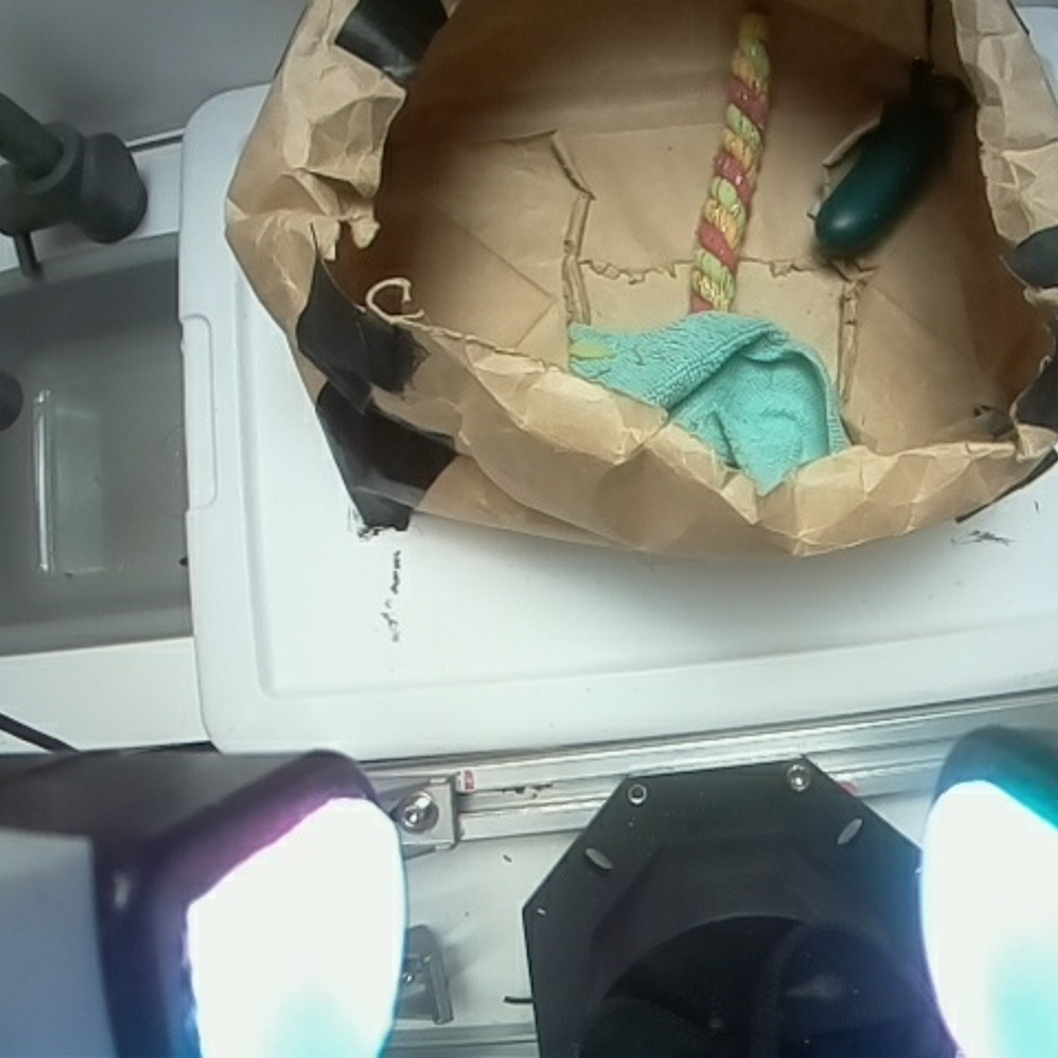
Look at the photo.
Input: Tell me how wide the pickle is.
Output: 3.2 centimeters
